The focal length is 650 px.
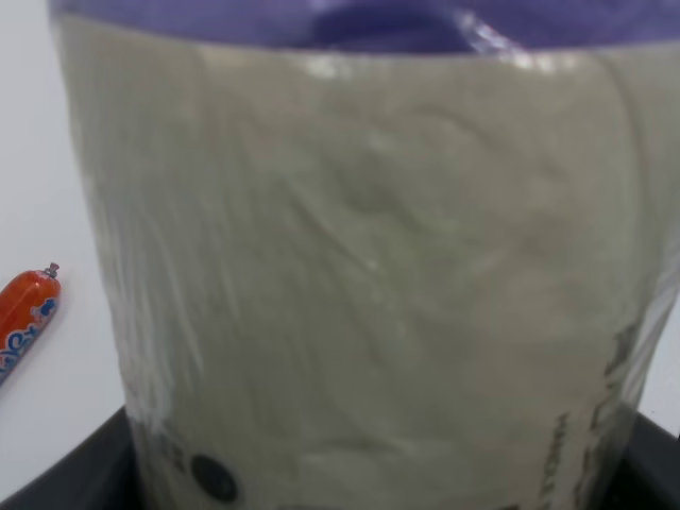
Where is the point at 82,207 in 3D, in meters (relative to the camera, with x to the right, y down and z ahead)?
(-0.152, -0.029, 0.381)

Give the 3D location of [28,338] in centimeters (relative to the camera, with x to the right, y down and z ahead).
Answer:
(-16.6, 4.3, 34.5)

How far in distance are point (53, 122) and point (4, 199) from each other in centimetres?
5.4

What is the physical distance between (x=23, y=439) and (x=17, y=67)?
0.733 feet

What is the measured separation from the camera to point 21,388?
0.358 metres

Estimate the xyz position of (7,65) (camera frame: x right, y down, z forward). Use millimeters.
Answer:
(-208, -119, 405)

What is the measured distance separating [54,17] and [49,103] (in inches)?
2.16

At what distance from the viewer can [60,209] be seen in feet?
1.249

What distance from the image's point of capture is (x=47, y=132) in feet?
1.288

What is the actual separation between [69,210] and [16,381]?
0.327ft

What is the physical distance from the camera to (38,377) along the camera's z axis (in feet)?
1.176

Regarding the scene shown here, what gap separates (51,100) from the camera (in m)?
0.398

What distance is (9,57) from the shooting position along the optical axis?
0.406 meters

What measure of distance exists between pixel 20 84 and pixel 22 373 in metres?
0.176

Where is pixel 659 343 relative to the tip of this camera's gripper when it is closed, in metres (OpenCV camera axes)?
(0.165, 0.019, 0.229)

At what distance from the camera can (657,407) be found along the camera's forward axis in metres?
0.341

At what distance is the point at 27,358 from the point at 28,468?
0.058 meters

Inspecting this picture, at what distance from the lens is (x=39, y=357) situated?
36.1 cm

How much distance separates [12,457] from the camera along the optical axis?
13.75 inches
